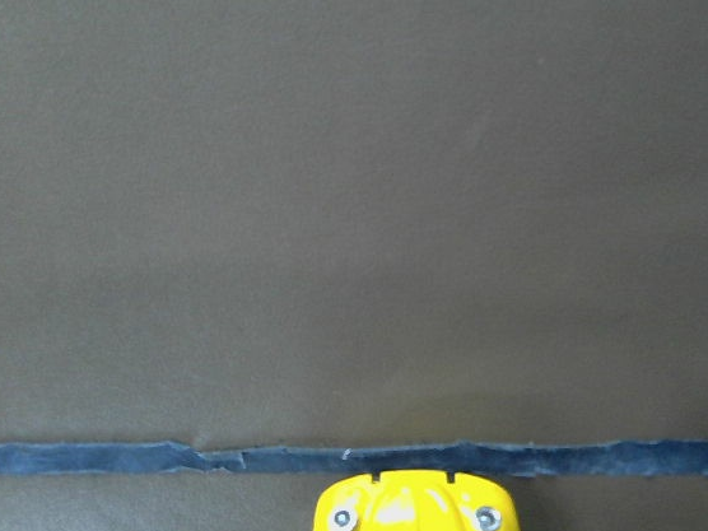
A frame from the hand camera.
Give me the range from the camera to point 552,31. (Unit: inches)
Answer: Point 552,31 sits about 5 inches away.
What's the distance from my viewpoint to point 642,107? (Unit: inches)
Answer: Maybe 5 inches.
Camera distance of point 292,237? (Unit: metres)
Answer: Somewhere near 0.13 metres.
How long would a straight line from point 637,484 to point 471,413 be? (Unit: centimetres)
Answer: approx 4 centimetres
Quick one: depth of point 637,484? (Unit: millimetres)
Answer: Approximately 142 millimetres.
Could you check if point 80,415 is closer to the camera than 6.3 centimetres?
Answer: No
